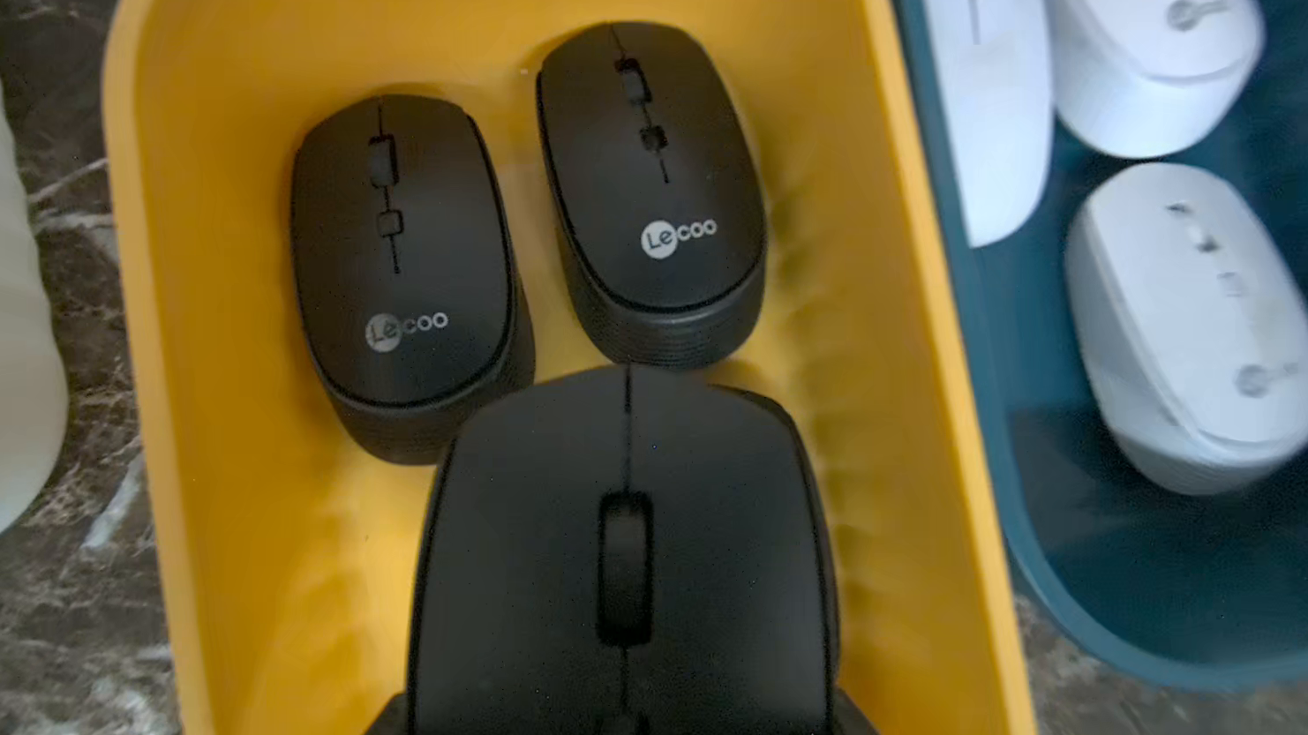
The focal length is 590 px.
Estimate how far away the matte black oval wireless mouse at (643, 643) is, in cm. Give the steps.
True size ≈ 5.2 cm
Edge pixels: (411, 643), (835, 643)
Apparent size = 835 - 411 = 424 px
Distance from the camera = focal length · true size / apparent size = 590 · 5.2 / 424 = 7.2 cm
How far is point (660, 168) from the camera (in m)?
0.159
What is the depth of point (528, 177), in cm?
18.3
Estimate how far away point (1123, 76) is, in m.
0.178
